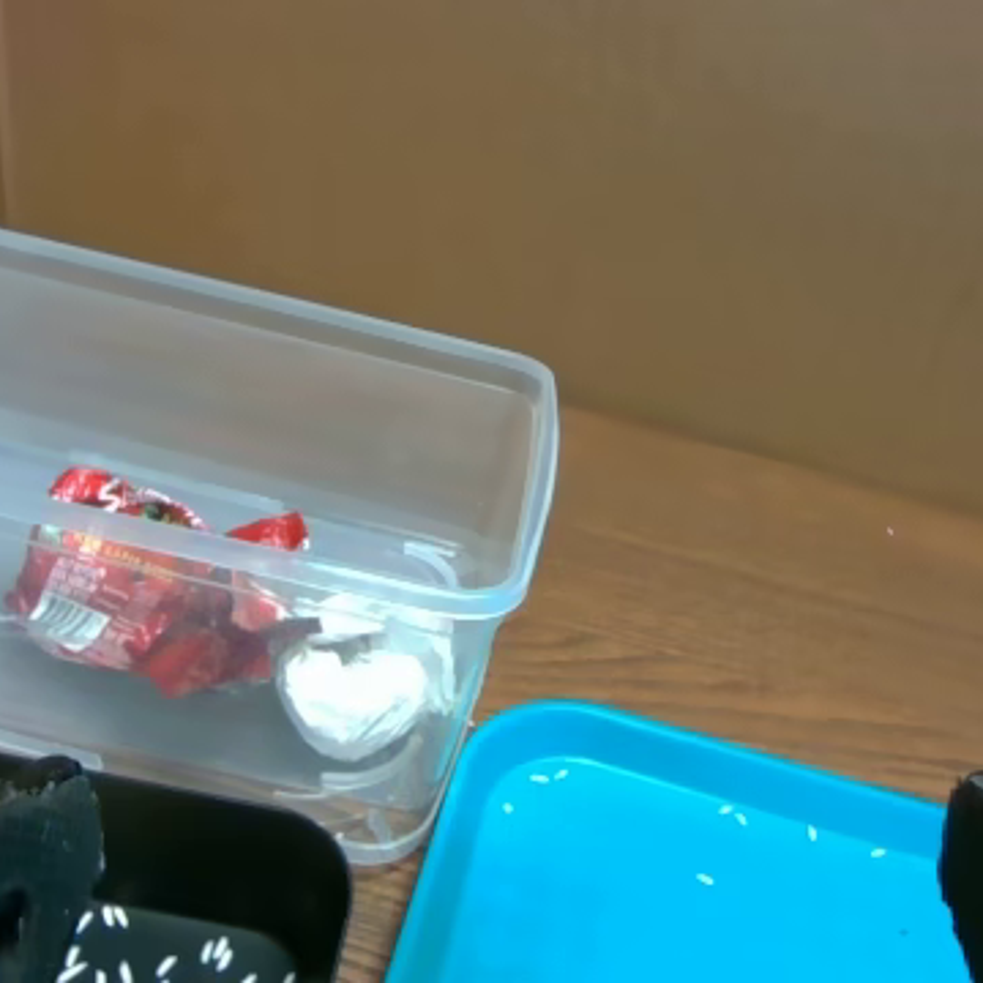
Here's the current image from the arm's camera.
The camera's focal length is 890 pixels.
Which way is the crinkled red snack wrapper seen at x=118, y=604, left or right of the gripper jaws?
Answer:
Left.
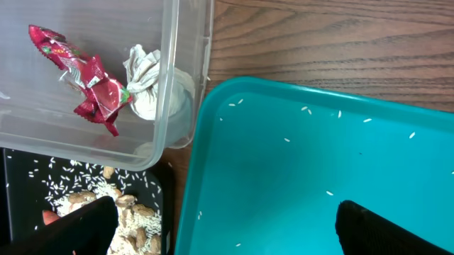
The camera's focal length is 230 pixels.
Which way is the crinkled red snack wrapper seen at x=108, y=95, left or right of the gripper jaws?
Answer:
Left.
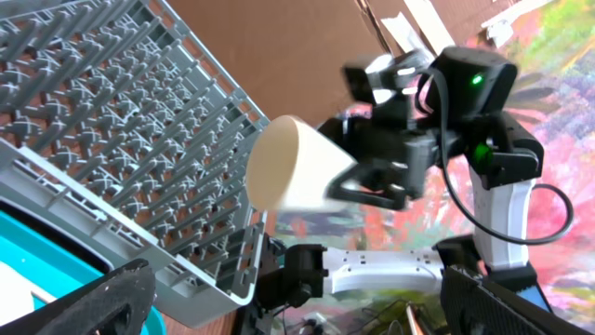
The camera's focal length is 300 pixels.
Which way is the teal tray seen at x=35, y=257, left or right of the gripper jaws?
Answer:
Left.
